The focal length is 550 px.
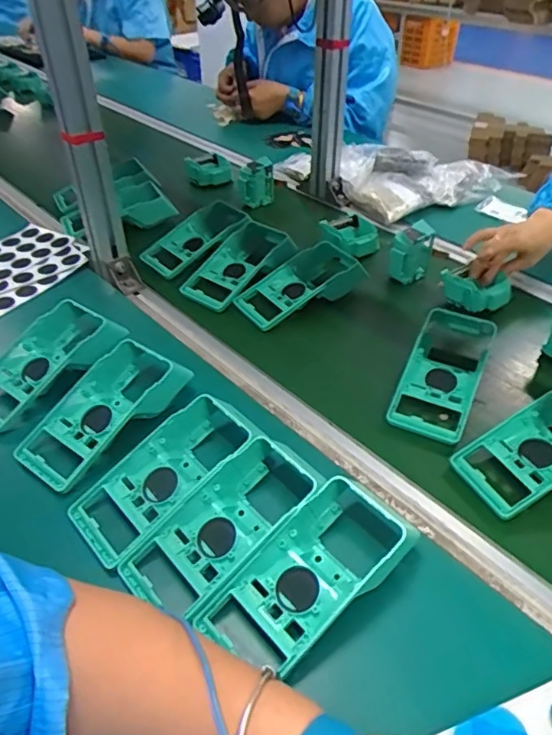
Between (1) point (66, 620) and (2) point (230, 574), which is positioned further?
(2) point (230, 574)

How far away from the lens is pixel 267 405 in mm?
631

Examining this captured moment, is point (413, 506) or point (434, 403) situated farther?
point (434, 403)

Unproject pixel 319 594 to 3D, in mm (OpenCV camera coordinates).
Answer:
(35, 179, 436)

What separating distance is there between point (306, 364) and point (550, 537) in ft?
1.397

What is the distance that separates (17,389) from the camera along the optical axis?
630 mm

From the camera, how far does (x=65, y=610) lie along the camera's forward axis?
31.6 cm

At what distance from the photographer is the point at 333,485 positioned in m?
0.498

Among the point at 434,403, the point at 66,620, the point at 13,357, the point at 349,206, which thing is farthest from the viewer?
the point at 349,206

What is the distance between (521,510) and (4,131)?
152.6cm

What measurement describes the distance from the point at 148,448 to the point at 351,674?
0.269 metres

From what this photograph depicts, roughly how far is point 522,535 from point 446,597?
4.05 inches

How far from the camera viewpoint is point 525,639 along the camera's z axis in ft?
1.433

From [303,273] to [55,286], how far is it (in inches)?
14.65

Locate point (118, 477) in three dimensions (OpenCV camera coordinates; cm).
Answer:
(-15.3, 10.7, 53.3)

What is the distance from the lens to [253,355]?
82.9 cm

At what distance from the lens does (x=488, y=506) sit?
52.0cm

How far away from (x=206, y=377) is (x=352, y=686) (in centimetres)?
35.5

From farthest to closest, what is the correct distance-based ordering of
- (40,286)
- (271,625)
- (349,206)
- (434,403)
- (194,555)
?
(349,206)
(40,286)
(434,403)
(194,555)
(271,625)

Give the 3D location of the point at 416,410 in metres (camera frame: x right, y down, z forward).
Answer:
(0.157, 0.048, 0.617)

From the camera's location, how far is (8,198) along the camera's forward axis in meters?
1.174

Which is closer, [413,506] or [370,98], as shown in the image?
[413,506]

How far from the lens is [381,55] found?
1288 millimetres
